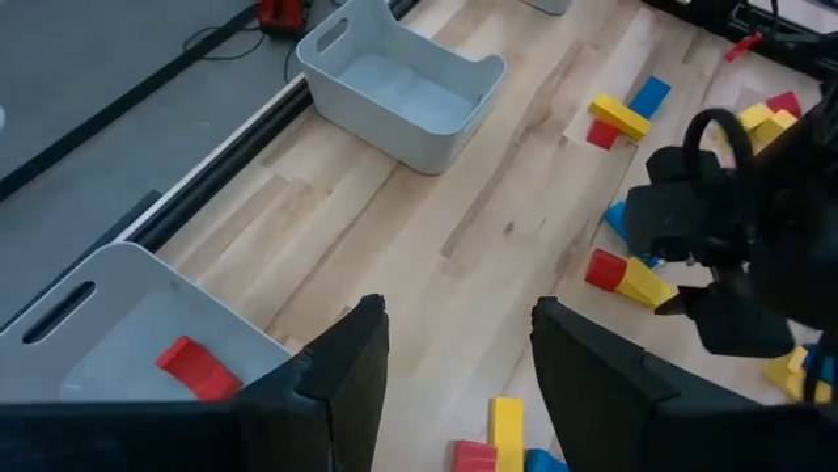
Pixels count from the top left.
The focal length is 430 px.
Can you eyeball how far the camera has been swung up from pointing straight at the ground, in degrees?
27 degrees
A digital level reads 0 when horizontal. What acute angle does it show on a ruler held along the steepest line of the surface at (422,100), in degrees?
2 degrees
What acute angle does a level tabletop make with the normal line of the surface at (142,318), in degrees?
88 degrees
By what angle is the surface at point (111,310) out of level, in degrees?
87 degrees
